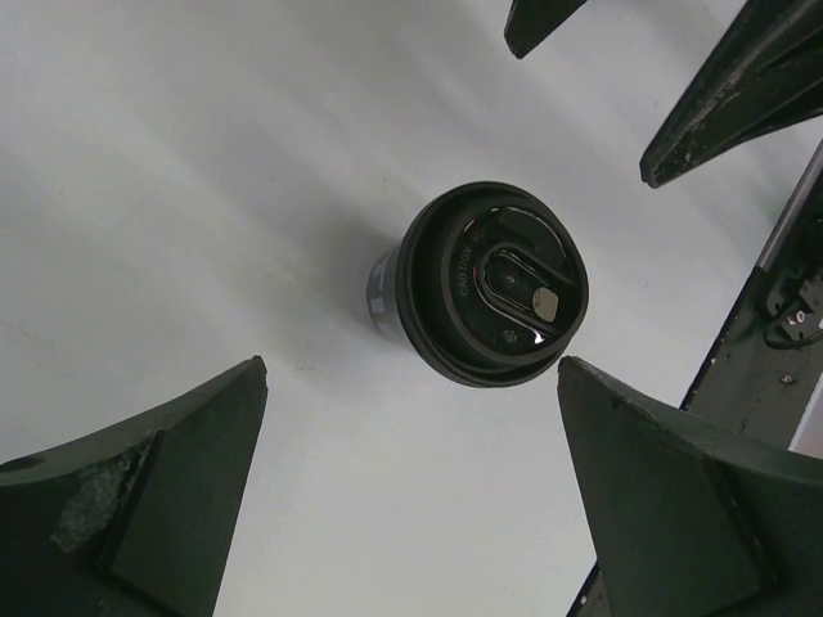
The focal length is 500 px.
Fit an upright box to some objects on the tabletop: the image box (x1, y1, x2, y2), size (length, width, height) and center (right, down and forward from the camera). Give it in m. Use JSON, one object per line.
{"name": "coffee cup with black lid", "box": [366, 183, 589, 387], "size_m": [0.081, 0.079, 0.112], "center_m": [0.016, -0.009, 0.253]}

